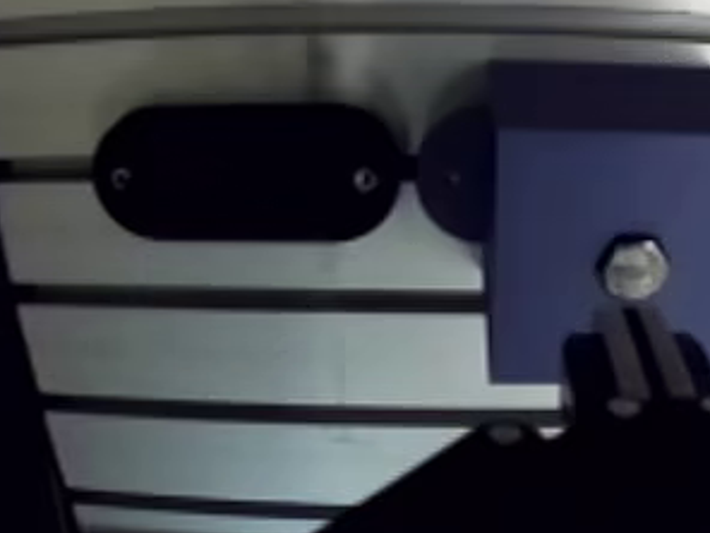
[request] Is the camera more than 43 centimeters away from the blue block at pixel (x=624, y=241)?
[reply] No.
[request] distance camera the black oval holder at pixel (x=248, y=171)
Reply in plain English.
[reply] The z-distance from the camera to the black oval holder at pixel (x=248, y=171) is 29.6 centimeters.
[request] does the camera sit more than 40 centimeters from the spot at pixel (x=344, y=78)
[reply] No.
